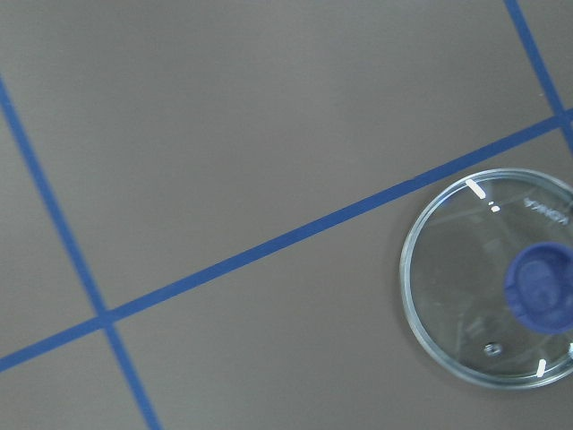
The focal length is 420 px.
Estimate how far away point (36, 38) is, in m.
0.356
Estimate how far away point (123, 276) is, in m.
0.350
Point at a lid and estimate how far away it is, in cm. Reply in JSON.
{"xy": [486, 264], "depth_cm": 34.7}
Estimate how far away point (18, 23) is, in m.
0.358
